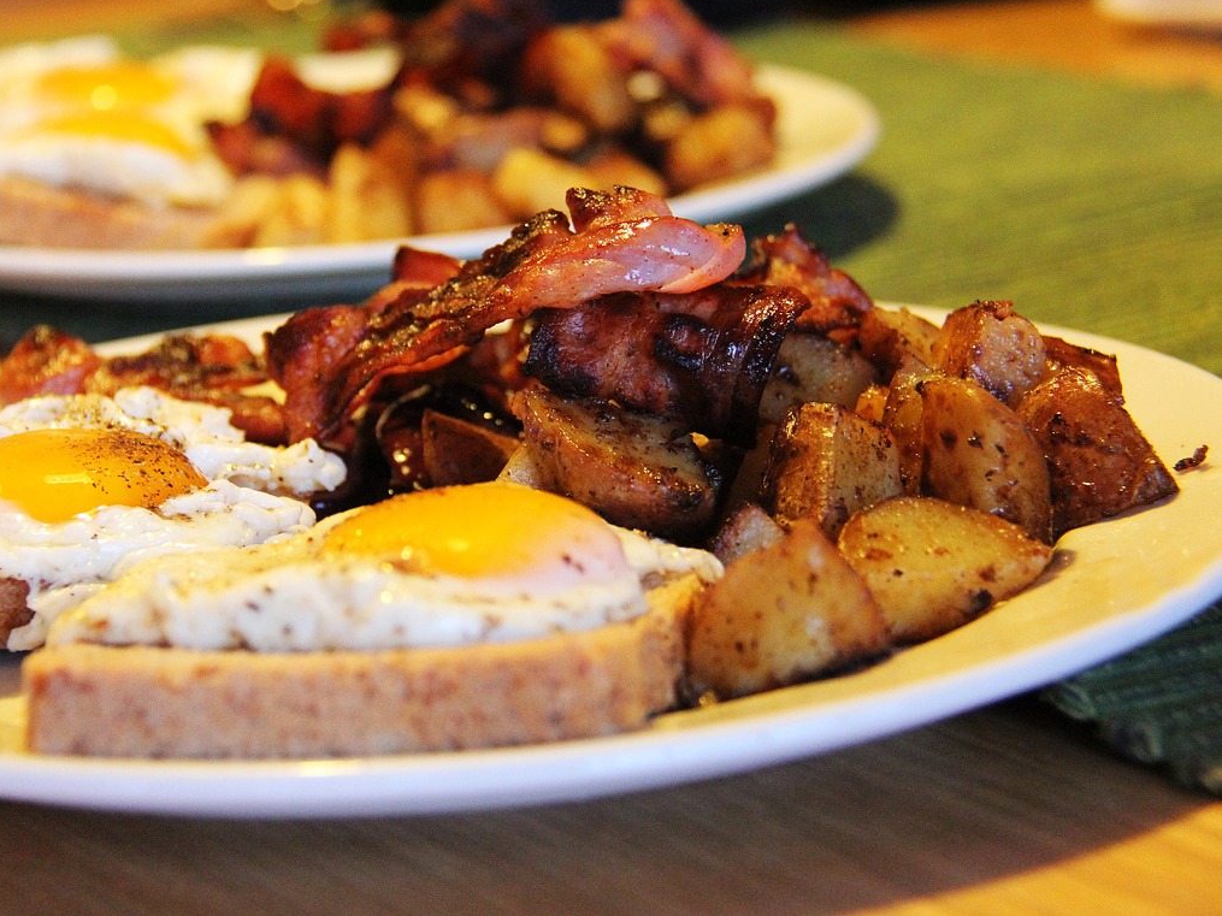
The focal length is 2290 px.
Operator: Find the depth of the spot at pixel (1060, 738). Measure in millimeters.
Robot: 372
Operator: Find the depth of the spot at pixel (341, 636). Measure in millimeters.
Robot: 355
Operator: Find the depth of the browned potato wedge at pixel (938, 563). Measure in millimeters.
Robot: 374
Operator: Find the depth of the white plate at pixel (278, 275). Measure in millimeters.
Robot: 605
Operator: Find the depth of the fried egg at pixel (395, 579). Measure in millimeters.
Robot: 359
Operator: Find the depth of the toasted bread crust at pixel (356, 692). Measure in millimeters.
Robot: 347
